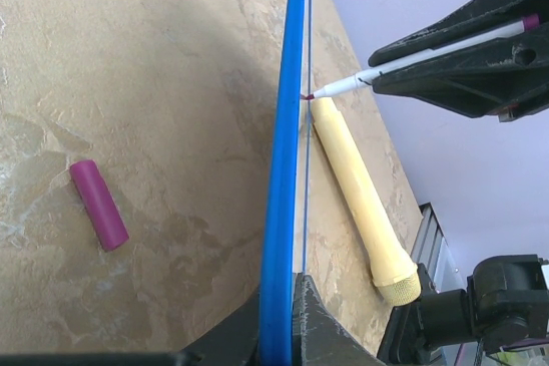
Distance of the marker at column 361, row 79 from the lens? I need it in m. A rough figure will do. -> 0.24 meters
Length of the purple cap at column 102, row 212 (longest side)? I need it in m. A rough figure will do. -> 0.04 meters
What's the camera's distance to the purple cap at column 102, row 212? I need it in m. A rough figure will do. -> 0.18 meters
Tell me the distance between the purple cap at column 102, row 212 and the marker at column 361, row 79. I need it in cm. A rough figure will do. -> 16 centimeters
